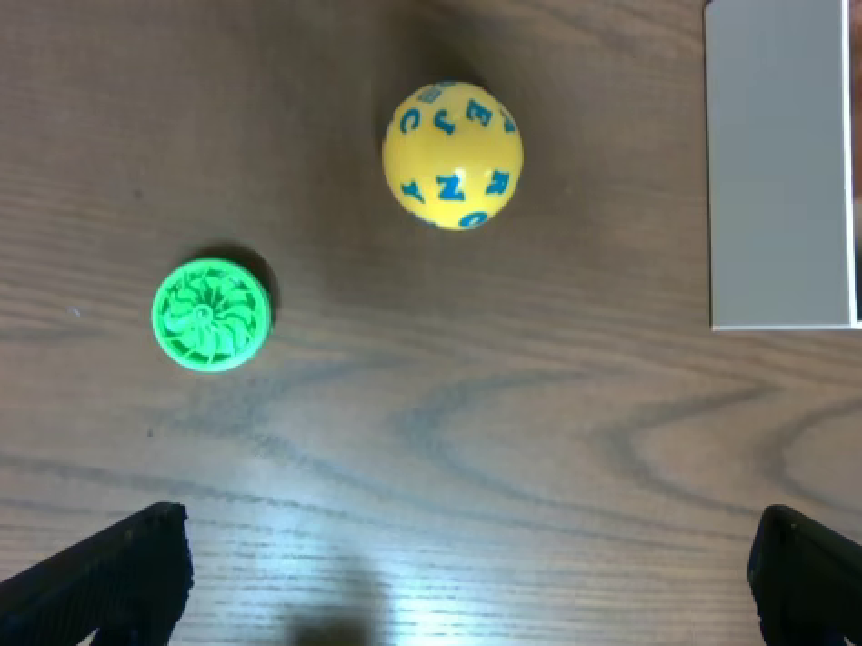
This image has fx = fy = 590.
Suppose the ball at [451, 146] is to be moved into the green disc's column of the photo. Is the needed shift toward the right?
no
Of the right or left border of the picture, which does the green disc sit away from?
right
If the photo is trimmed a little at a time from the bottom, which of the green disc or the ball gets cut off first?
the green disc
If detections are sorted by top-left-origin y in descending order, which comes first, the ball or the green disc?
the green disc
